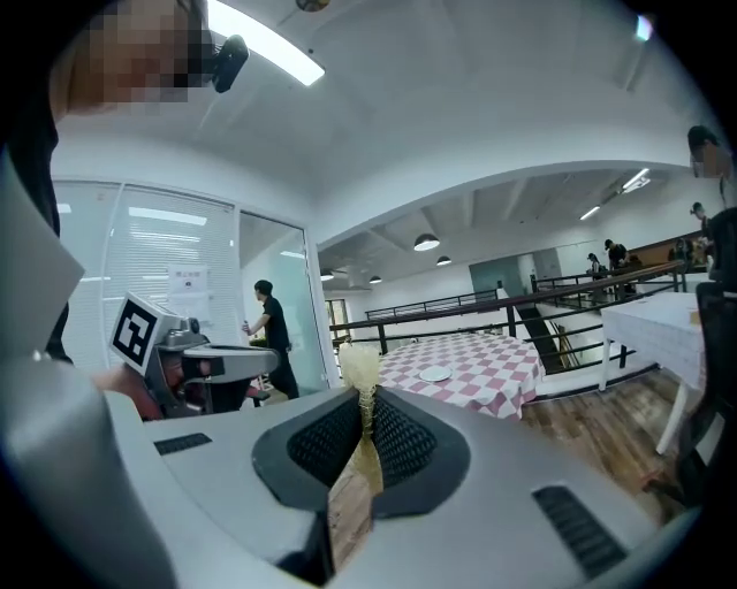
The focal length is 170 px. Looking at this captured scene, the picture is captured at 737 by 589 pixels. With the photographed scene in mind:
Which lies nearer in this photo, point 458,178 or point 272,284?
point 458,178

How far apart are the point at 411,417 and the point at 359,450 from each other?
0.230 ft

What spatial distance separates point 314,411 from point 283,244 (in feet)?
6.694

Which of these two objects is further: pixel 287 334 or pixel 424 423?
pixel 287 334

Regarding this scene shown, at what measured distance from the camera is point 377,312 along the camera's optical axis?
6.927 meters

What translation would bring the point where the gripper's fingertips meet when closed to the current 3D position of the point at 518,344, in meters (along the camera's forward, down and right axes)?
(0.696, 0.229, 0.884)

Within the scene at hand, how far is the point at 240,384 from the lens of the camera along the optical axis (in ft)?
0.537

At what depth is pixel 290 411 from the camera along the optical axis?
67mm

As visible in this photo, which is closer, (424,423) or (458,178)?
(424,423)

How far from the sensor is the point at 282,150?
1723 mm

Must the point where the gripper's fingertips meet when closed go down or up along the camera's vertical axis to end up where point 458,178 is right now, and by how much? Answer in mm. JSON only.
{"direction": "up", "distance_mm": 1088}

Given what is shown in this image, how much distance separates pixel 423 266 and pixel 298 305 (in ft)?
16.404

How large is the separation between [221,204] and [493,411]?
2.304 meters

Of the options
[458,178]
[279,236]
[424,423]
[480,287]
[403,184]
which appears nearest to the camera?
[424,423]

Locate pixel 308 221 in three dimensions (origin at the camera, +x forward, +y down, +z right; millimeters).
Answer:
(1970, -938, -767)

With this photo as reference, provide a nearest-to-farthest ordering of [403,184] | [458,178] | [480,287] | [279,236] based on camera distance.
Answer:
[458,178]
[403,184]
[279,236]
[480,287]

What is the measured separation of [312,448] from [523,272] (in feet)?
23.976

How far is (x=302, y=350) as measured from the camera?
182.5 centimetres

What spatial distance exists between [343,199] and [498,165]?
5.316 feet

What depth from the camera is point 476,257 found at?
5302mm

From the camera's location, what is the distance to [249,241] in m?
1.456

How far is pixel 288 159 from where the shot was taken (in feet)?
5.899

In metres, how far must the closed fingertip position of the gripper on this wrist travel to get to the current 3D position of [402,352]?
1.202

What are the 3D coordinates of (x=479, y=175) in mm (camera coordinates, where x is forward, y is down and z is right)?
(1139, -1040, 942)

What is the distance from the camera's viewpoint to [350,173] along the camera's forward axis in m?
1.819

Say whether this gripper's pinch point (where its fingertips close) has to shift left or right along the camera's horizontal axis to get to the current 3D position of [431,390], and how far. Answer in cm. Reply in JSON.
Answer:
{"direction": "right", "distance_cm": 25.6}

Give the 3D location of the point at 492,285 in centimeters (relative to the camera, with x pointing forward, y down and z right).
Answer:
(535.7, -38.4, 437.1)
